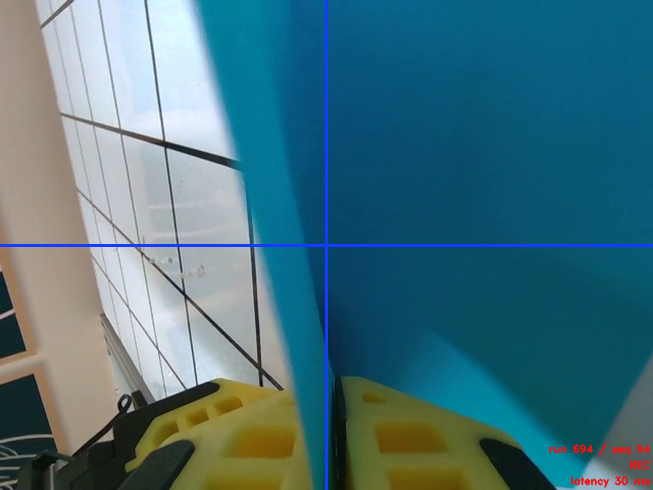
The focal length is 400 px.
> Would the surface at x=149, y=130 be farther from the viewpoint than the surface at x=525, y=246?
Yes
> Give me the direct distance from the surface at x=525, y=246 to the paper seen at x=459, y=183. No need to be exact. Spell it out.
Two centimetres
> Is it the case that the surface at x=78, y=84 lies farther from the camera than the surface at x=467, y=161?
Yes
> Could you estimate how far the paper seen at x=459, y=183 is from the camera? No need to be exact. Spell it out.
Nine centimetres
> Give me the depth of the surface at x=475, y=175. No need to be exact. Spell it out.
Eight centimetres
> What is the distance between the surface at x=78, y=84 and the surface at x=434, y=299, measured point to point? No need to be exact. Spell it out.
Forty-four centimetres
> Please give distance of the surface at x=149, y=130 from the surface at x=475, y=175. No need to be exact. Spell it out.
Twenty-three centimetres
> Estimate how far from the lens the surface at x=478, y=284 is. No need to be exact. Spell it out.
Nine centimetres
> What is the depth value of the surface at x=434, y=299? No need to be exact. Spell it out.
Ten centimetres
